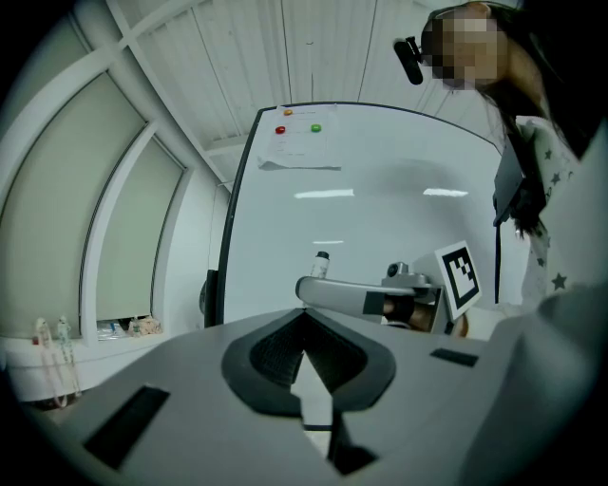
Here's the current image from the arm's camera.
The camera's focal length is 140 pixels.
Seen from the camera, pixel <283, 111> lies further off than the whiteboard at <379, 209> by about 4.7 in.
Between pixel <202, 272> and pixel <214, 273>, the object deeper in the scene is pixel <202, 272>.
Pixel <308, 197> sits 10.3 in from the camera.
